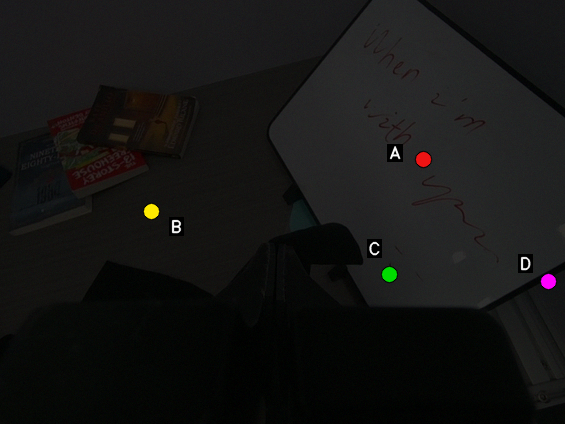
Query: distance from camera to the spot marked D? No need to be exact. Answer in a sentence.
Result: The camera is separated from the spot marked D by 46 centimetres.
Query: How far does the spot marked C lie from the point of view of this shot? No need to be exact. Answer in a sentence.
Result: The camera sees the spot marked C at a depth of 43 centimetres.
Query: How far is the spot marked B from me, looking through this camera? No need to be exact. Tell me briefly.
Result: The spot marked B sits 59 centimetres from the camera.
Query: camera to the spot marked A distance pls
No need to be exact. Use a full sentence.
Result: The camera's distance to the spot marked A comes out to 41 centimetres.
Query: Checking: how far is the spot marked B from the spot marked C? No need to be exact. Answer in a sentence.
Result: The straight-line distance between the spot marked B and the spot marked C is 40 centimetres.
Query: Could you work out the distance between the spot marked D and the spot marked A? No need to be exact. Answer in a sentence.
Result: The straight-line distance between the spot marked D and the spot marked A is 25 centimetres.
